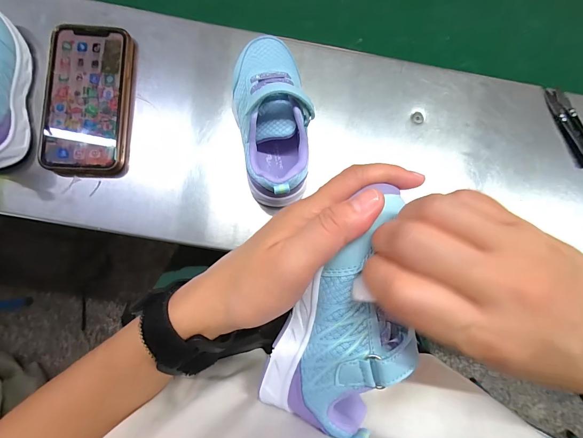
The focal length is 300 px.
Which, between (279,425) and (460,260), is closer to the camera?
(460,260)

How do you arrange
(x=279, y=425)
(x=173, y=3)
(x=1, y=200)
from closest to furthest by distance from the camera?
(x=279, y=425)
(x=173, y=3)
(x=1, y=200)

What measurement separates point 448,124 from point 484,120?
0.043 metres

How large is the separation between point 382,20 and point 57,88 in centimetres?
36.8

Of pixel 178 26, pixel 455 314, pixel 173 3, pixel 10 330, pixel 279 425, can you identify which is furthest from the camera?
pixel 10 330

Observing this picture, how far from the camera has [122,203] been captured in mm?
304

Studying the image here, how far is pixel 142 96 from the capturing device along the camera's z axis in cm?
32.1

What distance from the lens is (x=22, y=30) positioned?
12.18 inches

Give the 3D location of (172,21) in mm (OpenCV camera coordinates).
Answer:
(-134, -222, 338)

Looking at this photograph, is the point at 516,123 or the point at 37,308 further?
the point at 37,308

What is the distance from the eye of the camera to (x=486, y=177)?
1.072 ft

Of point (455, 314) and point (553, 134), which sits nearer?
point (455, 314)

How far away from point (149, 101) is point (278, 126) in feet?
0.507

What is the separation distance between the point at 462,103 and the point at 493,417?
0.986ft

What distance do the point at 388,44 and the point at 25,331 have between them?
1275 mm

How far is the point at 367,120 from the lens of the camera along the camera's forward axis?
0.329 meters

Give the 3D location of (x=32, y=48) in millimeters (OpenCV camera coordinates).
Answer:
(-271, -179, 315)

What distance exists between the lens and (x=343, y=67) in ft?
1.090

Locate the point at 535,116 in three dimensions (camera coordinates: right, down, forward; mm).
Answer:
(275, -116, 340)

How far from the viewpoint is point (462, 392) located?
217mm

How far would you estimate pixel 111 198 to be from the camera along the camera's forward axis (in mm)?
305

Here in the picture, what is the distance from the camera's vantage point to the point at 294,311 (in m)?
0.189

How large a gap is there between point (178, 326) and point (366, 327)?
0.104m
